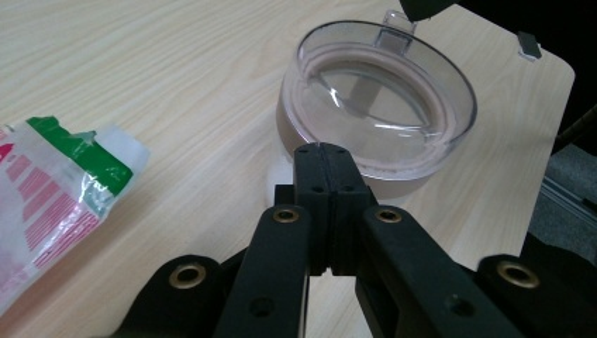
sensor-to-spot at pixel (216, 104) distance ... 0.238 meters
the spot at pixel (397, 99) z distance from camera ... 0.154 meters
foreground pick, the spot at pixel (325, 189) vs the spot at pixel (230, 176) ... the spot at pixel (325, 189)
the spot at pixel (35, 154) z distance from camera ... 0.135 meters
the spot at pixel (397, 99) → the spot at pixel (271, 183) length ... 0.099 meters
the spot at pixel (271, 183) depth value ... 0.209 meters
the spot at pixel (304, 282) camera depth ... 0.056 meters
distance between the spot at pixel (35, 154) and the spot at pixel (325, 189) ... 0.134 meters
